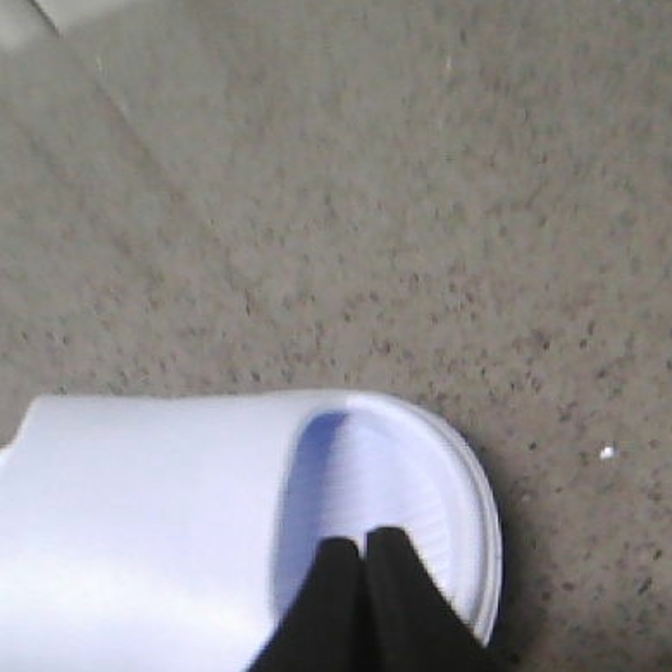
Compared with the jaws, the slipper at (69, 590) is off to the left.
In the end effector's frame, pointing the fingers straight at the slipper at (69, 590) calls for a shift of 7 centimeters to the left and 5 centimeters down.
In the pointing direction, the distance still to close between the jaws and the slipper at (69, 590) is 7 centimeters.
